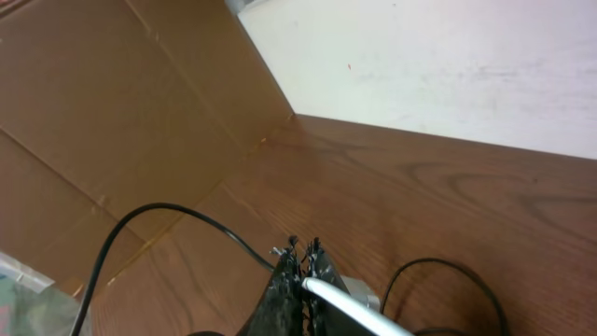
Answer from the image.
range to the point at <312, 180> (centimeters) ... 71.1
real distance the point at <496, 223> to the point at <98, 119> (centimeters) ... 83.9
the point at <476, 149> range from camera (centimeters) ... 53.8
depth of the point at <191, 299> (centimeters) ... 61.9
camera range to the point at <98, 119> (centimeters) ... 72.3
